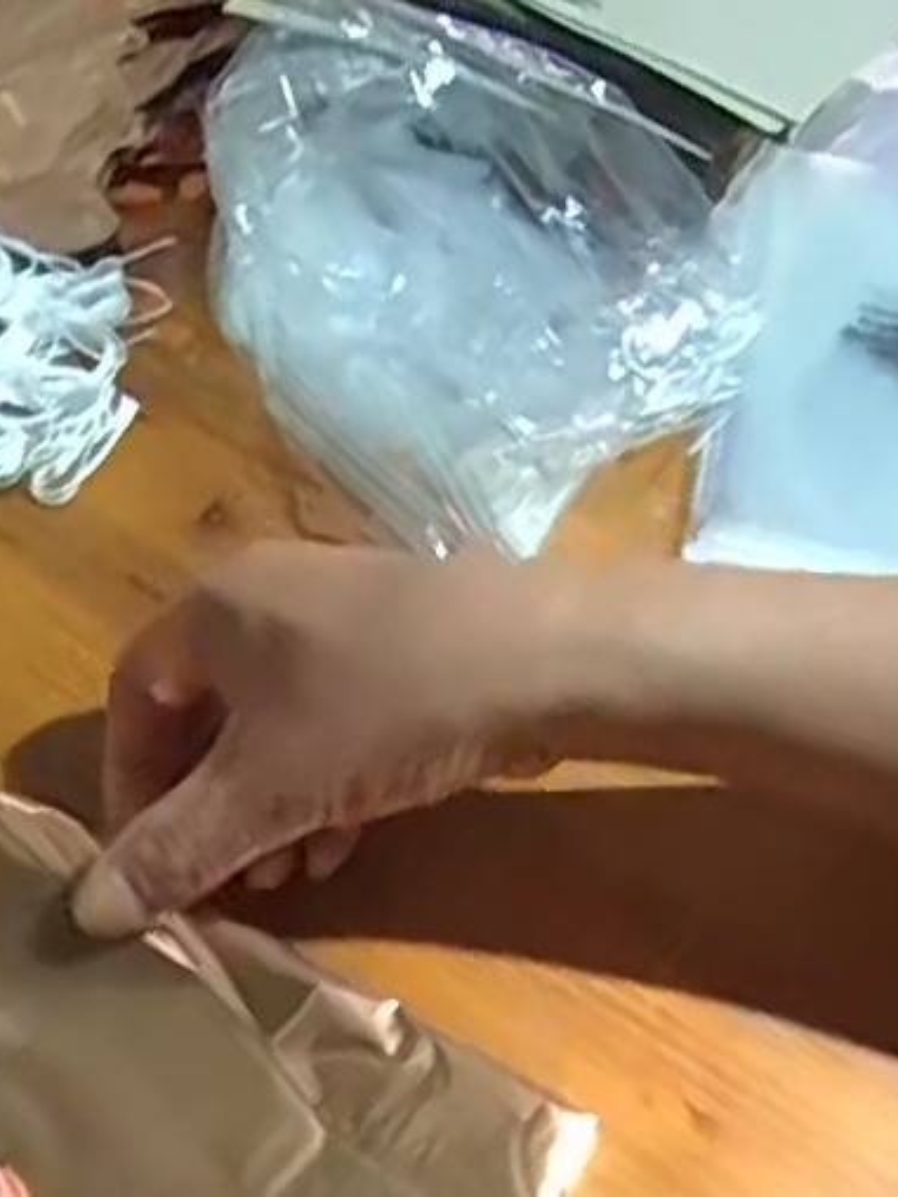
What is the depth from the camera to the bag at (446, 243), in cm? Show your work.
Edges: (436, 13), (439, 556)
True span parallel to the image plane: about 17.7 cm
Apparent span = sqrt((439 - 436)^2 + (556 - 13)^2) = 543 px
Focal length: about 1380 px
Distance from the camera = focal length * true span / apparent span = 1380 * 17.7 / 543 = 45.0 cm
